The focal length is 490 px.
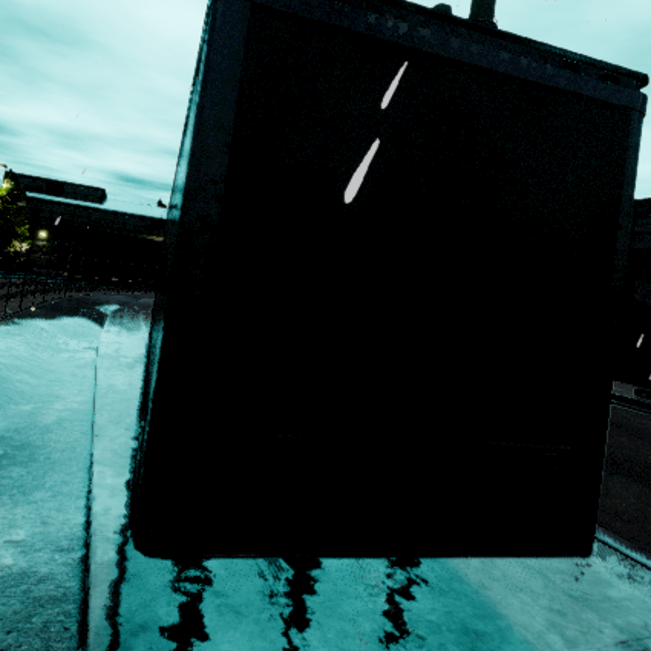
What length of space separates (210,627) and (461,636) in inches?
67.4

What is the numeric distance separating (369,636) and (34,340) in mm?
12078

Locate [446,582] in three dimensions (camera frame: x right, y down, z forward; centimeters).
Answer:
(94, 201, 437)

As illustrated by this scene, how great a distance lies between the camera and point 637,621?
14.4ft

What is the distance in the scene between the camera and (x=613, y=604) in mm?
4553

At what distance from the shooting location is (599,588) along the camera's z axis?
187 inches

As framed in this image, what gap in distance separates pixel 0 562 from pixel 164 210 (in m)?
64.4

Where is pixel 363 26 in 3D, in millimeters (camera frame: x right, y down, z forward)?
(189, -1530, 2335)

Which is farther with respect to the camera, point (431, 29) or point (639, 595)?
point (639, 595)

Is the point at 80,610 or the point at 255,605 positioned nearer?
the point at 255,605

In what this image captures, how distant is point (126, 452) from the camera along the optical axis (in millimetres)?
5747

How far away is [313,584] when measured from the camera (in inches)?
157

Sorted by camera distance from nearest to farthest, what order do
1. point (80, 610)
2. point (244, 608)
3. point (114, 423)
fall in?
point (244, 608), point (80, 610), point (114, 423)

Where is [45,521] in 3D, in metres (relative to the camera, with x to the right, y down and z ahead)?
(-2.82, 1.90, 4.93)

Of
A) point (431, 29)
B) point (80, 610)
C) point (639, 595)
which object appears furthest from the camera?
point (639, 595)

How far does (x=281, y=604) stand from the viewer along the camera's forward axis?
367cm

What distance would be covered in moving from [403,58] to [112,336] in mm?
13100

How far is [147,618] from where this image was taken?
10.7 feet

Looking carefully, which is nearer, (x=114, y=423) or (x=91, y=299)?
(x=114, y=423)

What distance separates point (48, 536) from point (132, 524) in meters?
2.97

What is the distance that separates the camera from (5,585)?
3.96 metres

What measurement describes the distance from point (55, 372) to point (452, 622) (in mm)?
9606

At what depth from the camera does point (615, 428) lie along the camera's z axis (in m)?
13.6
